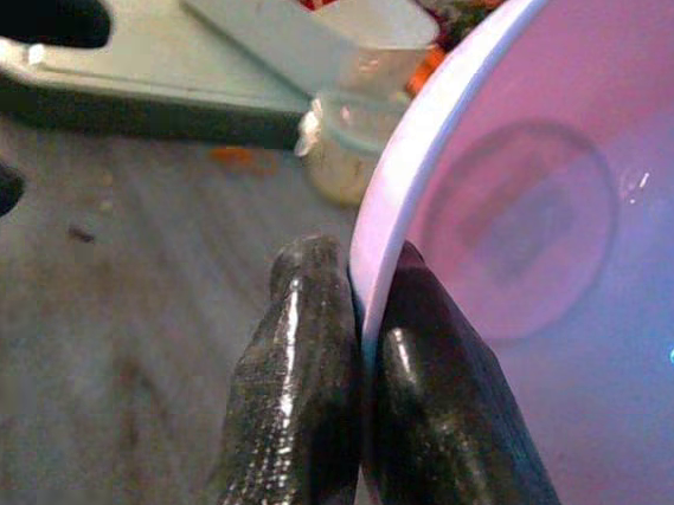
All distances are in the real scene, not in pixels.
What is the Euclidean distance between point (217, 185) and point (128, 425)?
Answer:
127 mm
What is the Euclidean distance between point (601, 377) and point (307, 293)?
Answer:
119 mm
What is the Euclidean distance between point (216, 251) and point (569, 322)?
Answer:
135 mm
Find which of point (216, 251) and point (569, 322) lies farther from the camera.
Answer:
point (216, 251)
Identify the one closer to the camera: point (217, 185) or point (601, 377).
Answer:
point (601, 377)
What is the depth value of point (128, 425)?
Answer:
139 mm
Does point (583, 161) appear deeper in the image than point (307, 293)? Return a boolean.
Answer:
true
